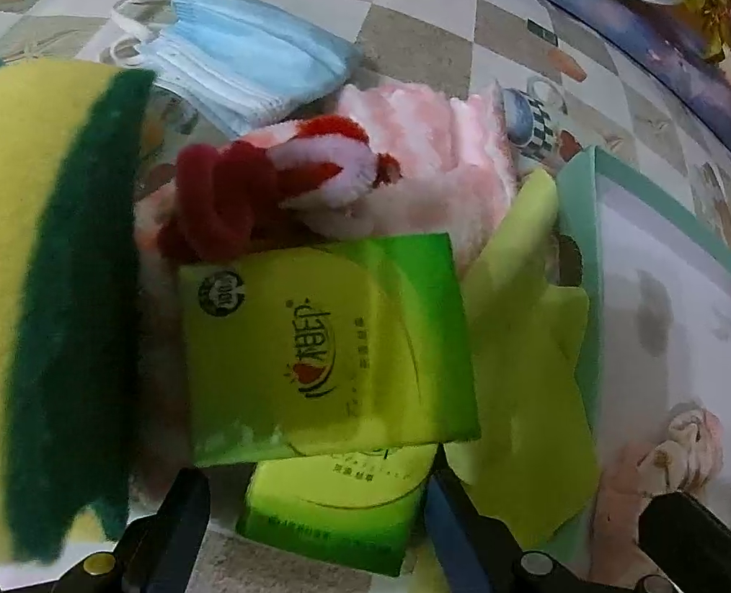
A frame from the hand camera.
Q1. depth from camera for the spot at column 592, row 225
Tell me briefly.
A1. Around 15.5 cm.

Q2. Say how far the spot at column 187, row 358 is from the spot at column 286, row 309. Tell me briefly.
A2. About 2.4 cm, straight-line.

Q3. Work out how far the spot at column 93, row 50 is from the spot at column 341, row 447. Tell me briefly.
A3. roughly 20.6 cm

